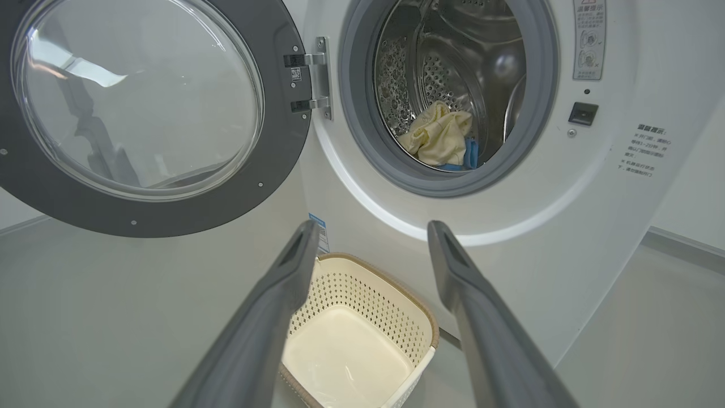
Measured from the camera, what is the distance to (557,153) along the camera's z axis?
31.2 centimetres

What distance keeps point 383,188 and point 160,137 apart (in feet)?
1.176

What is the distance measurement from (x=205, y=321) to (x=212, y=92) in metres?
0.483

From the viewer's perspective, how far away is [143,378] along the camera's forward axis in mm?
507

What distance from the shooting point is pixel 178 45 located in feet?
1.172

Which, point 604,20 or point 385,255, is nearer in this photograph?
point 604,20

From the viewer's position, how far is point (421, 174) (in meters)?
0.479

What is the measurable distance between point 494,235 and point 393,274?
246 mm

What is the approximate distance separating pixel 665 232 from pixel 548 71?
85.2 cm

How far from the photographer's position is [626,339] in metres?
0.566

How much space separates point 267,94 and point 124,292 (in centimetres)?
61.1

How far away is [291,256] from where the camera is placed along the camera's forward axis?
9.3cm

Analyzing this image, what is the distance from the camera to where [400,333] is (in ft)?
1.745

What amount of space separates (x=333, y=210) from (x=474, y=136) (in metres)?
0.327

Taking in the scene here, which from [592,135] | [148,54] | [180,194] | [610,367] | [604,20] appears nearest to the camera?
[604,20]

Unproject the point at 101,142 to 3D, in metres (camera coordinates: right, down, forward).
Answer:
(-0.345, -0.110, 0.352)

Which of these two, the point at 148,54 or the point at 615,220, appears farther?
the point at 148,54

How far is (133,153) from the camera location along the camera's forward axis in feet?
1.241

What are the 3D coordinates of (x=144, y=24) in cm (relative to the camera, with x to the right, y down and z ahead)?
(-27.3, -25.0, 32.9)

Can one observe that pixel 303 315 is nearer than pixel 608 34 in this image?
No

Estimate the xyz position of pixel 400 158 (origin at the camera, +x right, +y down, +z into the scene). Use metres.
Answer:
(0.071, -0.130, 0.535)

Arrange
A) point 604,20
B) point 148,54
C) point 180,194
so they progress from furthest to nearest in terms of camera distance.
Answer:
point 180,194, point 148,54, point 604,20

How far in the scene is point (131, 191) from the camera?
15.66 inches
